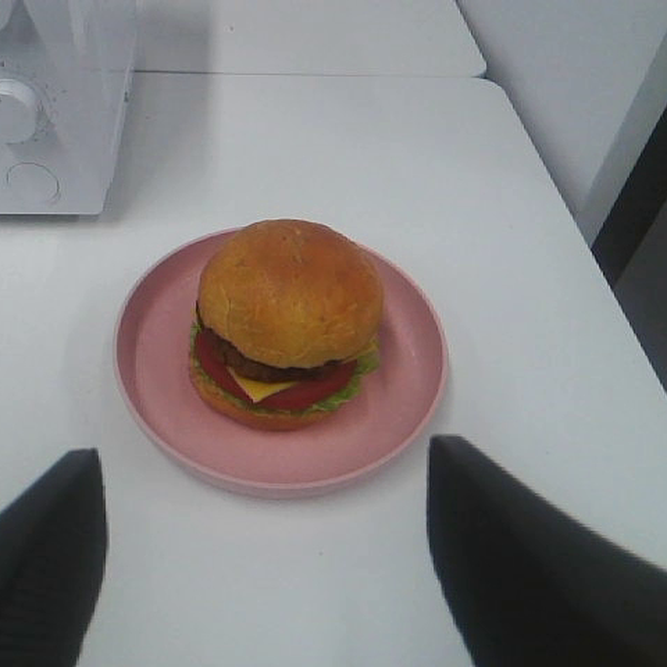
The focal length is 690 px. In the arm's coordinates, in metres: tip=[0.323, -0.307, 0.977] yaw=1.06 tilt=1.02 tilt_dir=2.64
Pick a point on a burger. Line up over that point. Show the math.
Burger: at (288, 320)
Spot straight below the gripper: below the image
Offset right in the image: about 0.015 m
Offset up in the image: about 0.172 m
Image right, in the arm's axes = (cos(yaw), sin(yaw)) = (cos(1.06), sin(1.06)) = (0.489, 0.872)
Image up, in the arm's axes = (-sin(yaw), cos(yaw)) = (-0.872, 0.489)
Move = offset right * image right + offset up * image up = 0.015 * (0.489, 0.872) + 0.172 * (-0.872, 0.489) = (-0.143, 0.097) m
Target = tip + move = (0.323, -0.307) + (-0.143, 0.097) = (0.180, -0.210) m
Distance to move = sqrt((-0.143)^2 + 0.097^2) = 0.173 m
Lined up already (within 0.02 m)? 0.173 >= 0.02, so no
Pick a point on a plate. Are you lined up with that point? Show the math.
Plate: at (417, 377)
Spot straight below the gripper: below the image
Offset right in the image: about 0.100 m
Offset up in the image: about 0.190 m
Image right, in the arm's axes = (cos(yaw), sin(yaw)) = (cos(1.06), sin(1.06)) = (0.489, 0.872)
Image up, in the arm's axes = (-sin(yaw), cos(yaw)) = (-0.872, 0.489)
Move = offset right * image right + offset up * image up = 0.100 * (0.489, 0.872) + 0.190 * (-0.872, 0.489) = (-0.117, 0.180) m
Target = tip + move = (0.323, -0.307) + (-0.117, 0.180) = (0.206, -0.127) m
Distance to move = sqrt((-0.117)^2 + 0.180^2) = 0.215 m
Lined up (within 0.02 m)? 0.215 >= 0.02, so no
